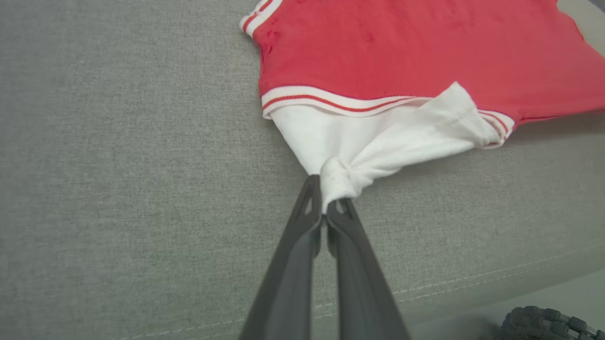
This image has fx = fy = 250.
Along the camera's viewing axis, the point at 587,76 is 26 cm out.
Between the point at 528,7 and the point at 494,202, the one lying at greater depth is the point at 528,7.
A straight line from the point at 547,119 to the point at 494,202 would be 13 cm long.
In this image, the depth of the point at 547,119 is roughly 23 cm.
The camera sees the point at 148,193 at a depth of 15 cm.
